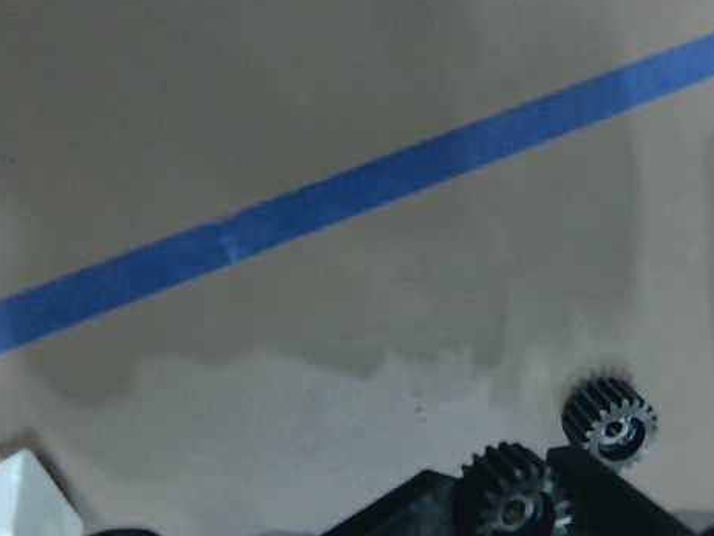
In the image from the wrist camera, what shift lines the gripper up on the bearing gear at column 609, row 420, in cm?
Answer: 2.8 centimetres to the right, then 0.7 centimetres up.
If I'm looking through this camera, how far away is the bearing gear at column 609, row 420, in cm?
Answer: 17.5 centimetres.
